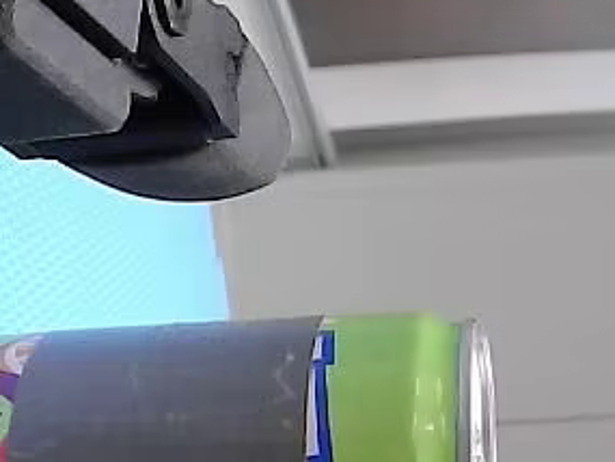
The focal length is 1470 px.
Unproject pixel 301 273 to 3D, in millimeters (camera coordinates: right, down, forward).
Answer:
(-13, 77, 2669)

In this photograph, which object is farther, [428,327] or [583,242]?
[583,242]

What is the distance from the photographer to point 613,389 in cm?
262.0

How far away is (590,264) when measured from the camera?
102.69 inches

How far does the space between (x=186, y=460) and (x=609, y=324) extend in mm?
2462

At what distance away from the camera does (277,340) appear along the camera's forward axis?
0.772ft

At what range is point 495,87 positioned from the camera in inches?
106.66

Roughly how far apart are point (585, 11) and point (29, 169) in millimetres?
2348

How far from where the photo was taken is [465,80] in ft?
8.903

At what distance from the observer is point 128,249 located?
0.530 meters

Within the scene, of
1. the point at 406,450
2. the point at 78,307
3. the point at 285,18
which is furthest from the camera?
the point at 285,18

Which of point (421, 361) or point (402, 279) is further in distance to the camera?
point (402, 279)

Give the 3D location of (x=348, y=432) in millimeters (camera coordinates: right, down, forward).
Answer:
(6, 30, 220)

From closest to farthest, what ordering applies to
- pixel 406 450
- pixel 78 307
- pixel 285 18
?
pixel 406 450 < pixel 78 307 < pixel 285 18

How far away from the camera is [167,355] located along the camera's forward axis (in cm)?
23.6

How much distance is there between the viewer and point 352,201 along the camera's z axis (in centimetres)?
265.4

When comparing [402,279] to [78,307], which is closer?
[78,307]

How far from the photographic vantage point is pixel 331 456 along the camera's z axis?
0.219 m

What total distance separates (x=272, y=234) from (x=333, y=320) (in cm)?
243.1

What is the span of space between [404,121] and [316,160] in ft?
0.624

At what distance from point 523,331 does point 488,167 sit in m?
0.303

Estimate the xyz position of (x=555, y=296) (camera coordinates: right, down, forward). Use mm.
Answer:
(460, 109, 2618)

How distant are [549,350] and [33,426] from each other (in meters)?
2.453
